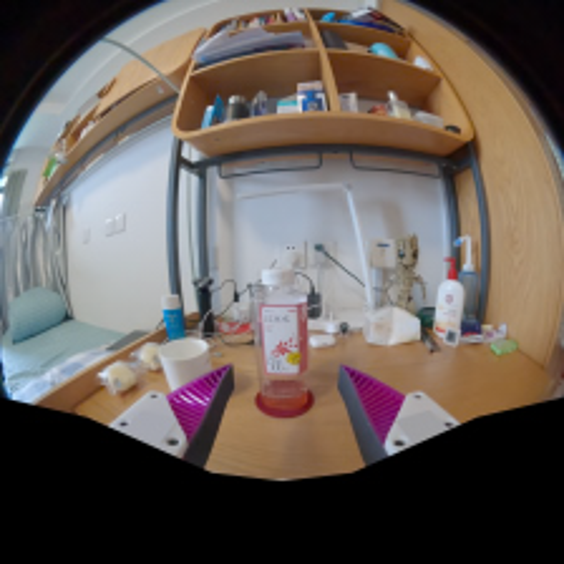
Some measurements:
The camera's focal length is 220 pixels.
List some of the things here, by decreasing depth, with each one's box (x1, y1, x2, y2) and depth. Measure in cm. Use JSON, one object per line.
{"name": "white power strip", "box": [307, 307, 365, 335], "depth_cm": 59.3}
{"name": "white tissue pack", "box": [363, 307, 420, 345], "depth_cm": 44.6}
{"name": "blue bottle", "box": [161, 295, 186, 340], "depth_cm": 44.6}
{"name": "white pump bottle", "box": [433, 257, 466, 337], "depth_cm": 40.0}
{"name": "wrapped cream-colored roll", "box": [138, 342, 161, 370], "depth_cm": 34.9}
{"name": "wrapped cream-colored roll", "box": [98, 360, 138, 395], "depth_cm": 25.8}
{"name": "clear plastic bottle", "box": [252, 269, 312, 418], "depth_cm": 24.7}
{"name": "white cup", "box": [159, 337, 212, 390], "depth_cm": 24.6}
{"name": "white power strip", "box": [111, 390, 189, 458], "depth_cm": 6.9}
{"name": "white power strip", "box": [385, 390, 458, 456], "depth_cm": 6.8}

